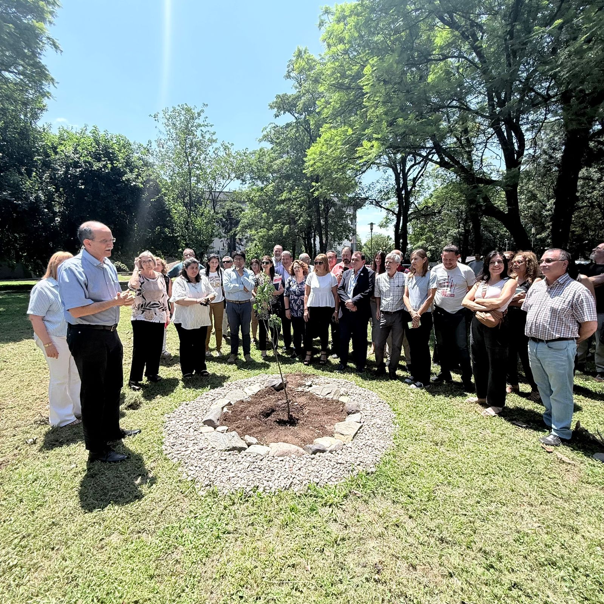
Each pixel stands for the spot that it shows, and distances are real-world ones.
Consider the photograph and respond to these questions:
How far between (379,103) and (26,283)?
30311mm

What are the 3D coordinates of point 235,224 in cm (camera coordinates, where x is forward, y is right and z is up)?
(4222, -921, 1072)

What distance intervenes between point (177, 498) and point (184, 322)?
9.90 feet

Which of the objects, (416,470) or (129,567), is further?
(416,470)

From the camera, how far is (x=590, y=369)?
5.72 m

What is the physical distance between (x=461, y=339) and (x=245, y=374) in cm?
376

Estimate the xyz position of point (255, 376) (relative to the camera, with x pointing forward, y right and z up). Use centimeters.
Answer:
(552, -85, -134)

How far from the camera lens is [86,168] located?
17719 millimetres

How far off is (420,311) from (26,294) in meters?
23.6

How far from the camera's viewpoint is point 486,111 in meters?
8.25

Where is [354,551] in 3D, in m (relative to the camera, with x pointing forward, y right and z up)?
(2.27, 0.39, -1.85)

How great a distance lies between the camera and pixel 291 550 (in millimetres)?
2275

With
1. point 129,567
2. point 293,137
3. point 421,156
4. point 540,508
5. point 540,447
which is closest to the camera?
point 129,567

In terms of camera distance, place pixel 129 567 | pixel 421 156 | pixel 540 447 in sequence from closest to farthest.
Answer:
1. pixel 129 567
2. pixel 540 447
3. pixel 421 156

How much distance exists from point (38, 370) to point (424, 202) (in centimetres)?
2351

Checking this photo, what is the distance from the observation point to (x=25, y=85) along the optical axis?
13.6 metres

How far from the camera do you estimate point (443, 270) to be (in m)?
4.83

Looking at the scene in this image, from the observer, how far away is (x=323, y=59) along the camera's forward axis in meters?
10.6

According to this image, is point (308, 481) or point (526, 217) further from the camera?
point (526, 217)

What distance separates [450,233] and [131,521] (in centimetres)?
3278

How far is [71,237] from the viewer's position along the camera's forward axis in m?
18.2

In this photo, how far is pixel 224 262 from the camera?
690 centimetres

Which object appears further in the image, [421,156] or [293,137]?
[293,137]
